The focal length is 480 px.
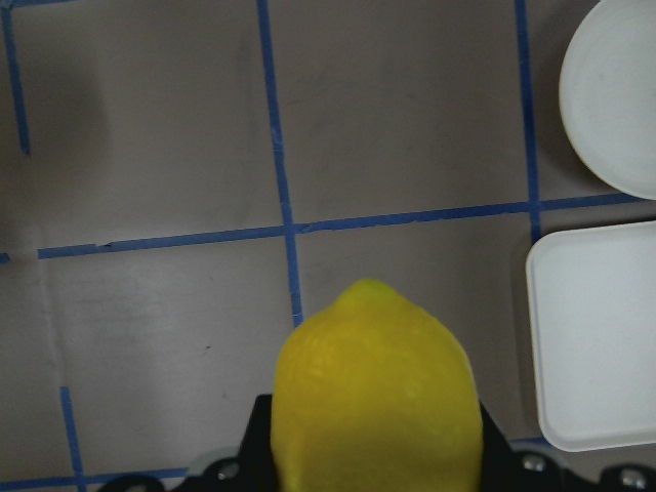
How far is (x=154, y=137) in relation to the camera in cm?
45.2

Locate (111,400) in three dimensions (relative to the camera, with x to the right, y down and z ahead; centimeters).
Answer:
(-22.2, 15.5, 48.2)

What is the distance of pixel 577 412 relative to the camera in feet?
1.54

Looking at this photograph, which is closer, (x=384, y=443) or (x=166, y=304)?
(x=384, y=443)

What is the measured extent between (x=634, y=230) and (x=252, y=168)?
36.7 cm

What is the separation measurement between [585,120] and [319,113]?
0.807 ft

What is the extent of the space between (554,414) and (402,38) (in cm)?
39.0

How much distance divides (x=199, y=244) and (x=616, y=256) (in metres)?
0.40

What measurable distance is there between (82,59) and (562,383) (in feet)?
1.82

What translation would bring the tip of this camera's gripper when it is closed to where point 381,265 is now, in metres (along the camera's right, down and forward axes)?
(0.039, -0.040, 0.301)

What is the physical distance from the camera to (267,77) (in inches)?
17.45

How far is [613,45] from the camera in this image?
0.43 m

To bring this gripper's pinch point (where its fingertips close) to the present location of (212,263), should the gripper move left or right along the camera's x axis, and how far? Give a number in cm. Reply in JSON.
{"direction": "left", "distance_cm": 12.6}

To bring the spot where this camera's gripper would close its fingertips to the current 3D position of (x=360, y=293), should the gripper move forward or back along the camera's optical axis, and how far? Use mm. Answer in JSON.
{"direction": "back", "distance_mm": 20}

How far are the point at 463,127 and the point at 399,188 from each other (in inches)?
3.22

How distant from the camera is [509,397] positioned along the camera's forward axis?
0.47m

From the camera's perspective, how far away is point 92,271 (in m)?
0.47

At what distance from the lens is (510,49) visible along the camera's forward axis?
17.18 inches

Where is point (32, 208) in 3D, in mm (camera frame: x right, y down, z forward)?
(-290, -38, 462)

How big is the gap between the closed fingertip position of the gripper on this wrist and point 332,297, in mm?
306

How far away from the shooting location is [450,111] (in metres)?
0.44

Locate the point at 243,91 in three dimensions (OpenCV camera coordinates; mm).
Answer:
(-80, -146, 445)

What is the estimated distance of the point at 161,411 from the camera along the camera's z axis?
48.3 cm

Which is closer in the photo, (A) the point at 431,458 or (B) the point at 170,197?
(A) the point at 431,458

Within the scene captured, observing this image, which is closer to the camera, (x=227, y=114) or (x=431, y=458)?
(x=431, y=458)
